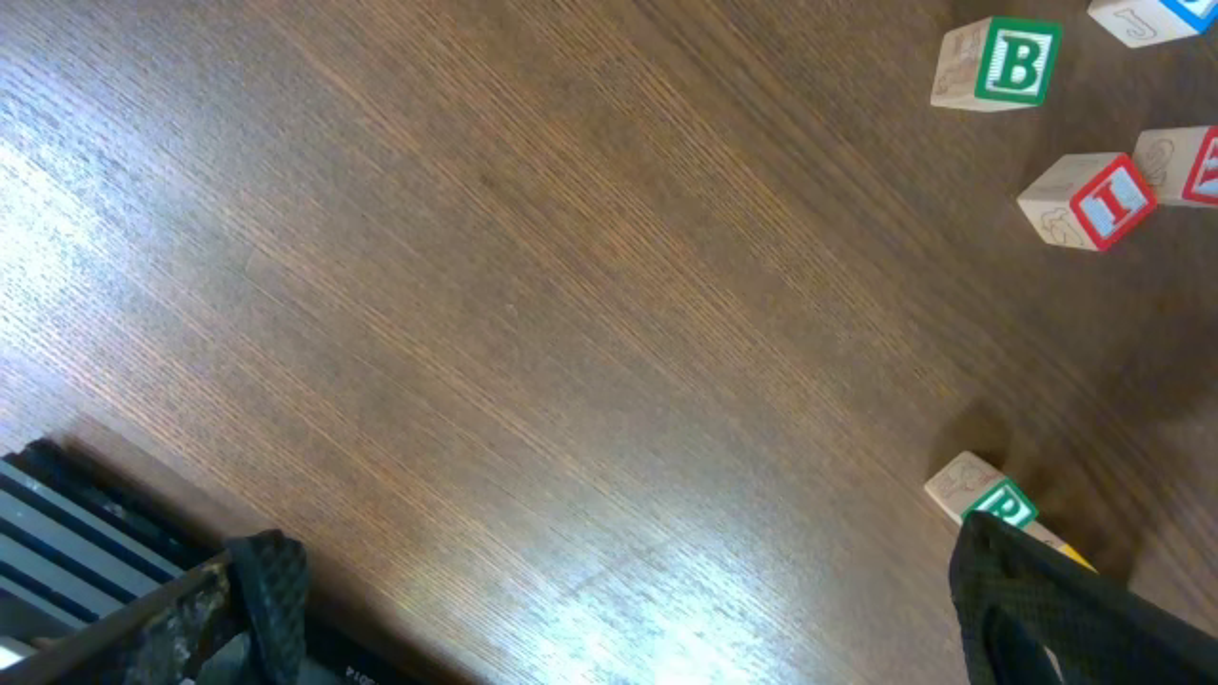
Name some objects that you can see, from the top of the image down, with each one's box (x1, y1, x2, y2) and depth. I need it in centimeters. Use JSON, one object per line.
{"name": "wooden alphabet block", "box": [931, 17, 1062, 112], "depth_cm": 24.0}
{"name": "wooden alphabet block", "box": [1018, 152, 1157, 251], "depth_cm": 25.7}
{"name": "wooden alphabet block", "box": [925, 451, 1094, 571], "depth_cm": 30.6}

